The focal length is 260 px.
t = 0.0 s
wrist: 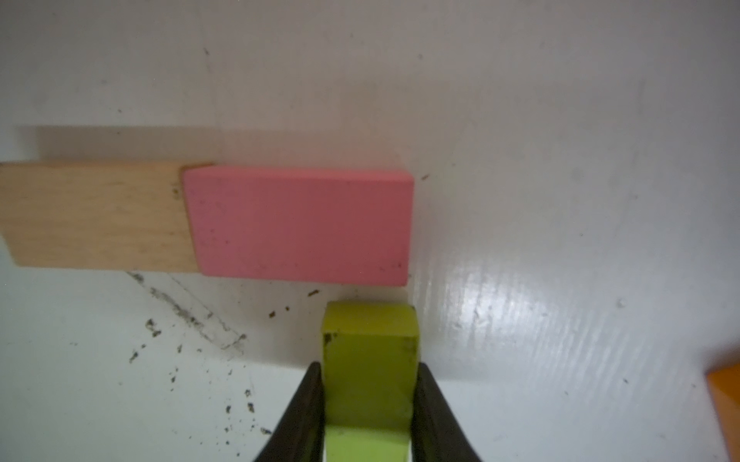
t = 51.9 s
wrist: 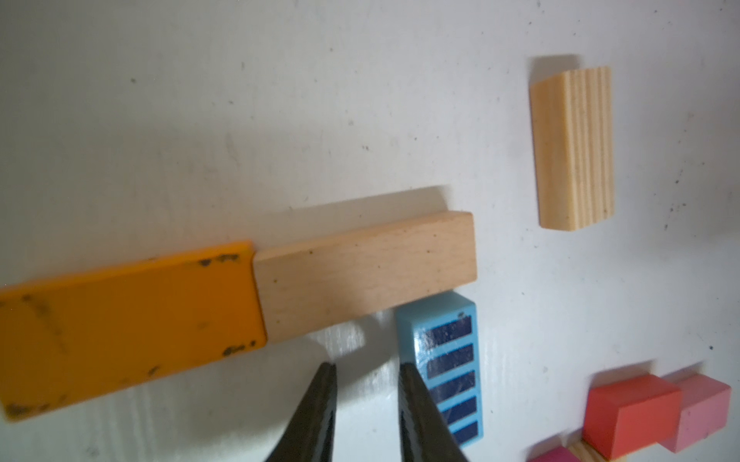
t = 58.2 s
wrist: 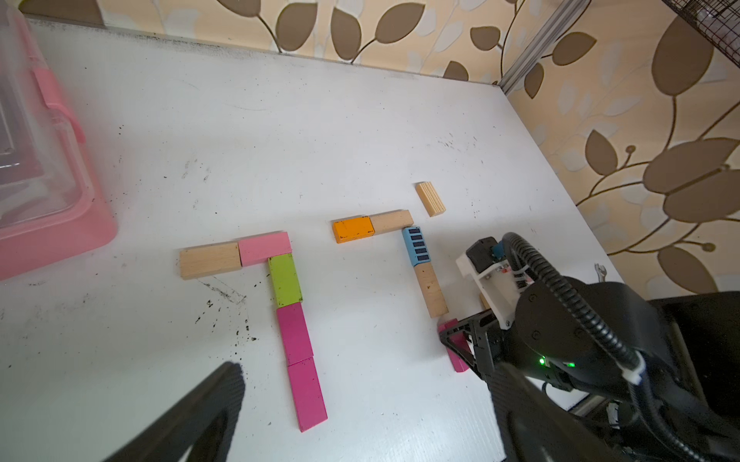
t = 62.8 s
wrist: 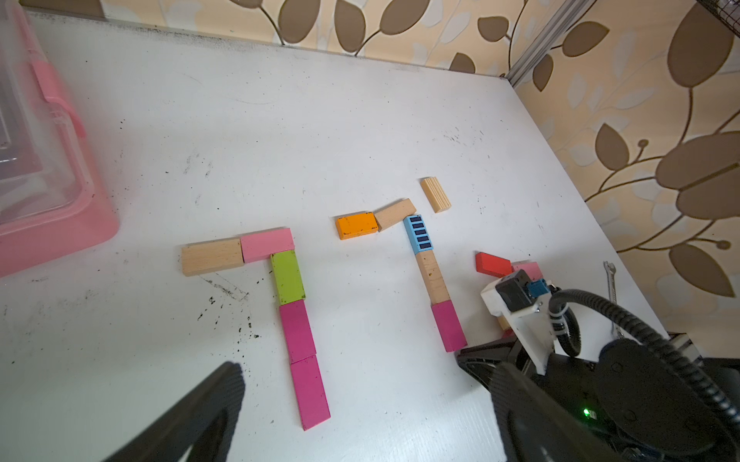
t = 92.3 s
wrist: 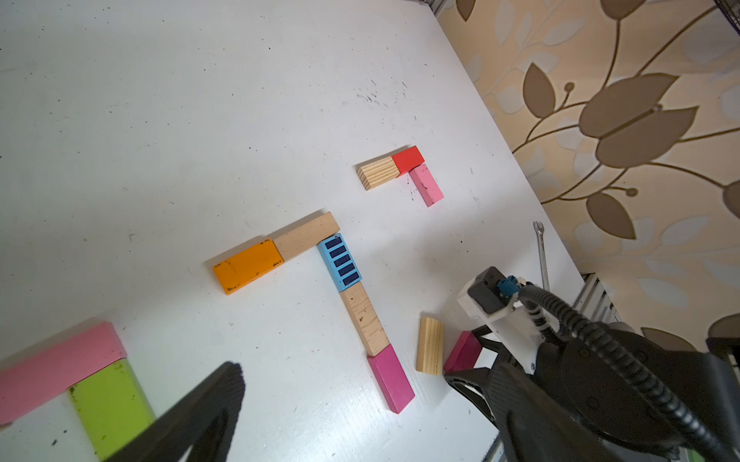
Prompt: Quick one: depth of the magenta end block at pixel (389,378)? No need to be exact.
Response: 11 inches.

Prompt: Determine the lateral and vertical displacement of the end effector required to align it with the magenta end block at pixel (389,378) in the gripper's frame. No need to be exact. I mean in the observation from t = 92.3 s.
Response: 1 inch right and 7 inches down, roughly.

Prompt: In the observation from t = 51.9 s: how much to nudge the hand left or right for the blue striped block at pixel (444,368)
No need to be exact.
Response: Should be 1 inch right.

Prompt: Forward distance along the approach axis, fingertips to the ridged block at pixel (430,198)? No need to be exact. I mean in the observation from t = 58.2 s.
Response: It's 15 inches.

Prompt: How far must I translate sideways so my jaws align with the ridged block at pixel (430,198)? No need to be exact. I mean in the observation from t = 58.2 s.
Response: Looks like 4 inches right.

